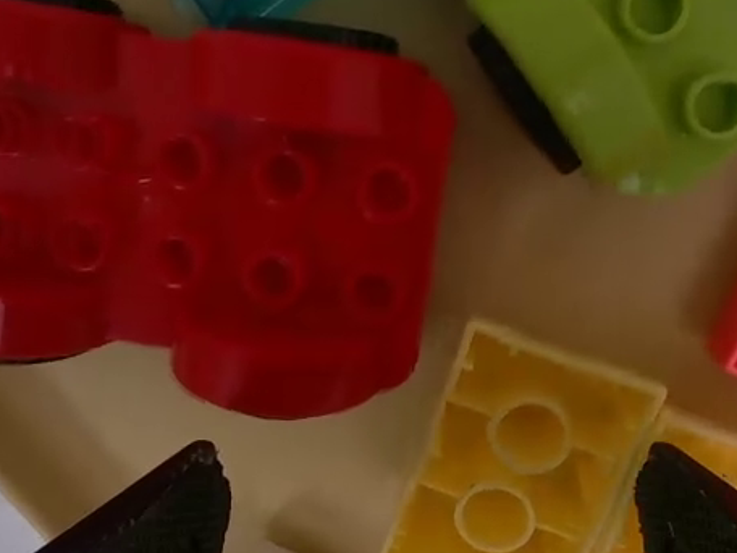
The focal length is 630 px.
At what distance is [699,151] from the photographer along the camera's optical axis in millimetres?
88

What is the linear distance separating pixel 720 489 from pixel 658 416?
0.03m

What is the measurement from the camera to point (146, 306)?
0.353 feet

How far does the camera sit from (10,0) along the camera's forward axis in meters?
0.09

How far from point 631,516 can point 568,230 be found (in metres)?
0.05

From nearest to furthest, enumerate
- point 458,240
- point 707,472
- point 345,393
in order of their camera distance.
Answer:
1. point 707,472
2. point 345,393
3. point 458,240

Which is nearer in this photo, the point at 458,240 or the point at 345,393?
the point at 345,393

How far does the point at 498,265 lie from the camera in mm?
118

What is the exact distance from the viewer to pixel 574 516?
10.3 cm

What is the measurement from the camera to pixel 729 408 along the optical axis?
4.57 inches

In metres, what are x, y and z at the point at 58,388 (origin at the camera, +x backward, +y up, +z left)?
(-0.143, -0.024, 0.066)

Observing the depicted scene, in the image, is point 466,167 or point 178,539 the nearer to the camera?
point 178,539

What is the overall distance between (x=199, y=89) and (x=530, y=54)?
4.6 cm

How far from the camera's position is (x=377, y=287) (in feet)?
0.31

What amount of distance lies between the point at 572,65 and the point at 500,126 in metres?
0.03

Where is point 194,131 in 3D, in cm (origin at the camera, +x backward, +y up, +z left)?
(-9.5, 2.1, 2.5)

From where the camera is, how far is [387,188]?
0.09 metres
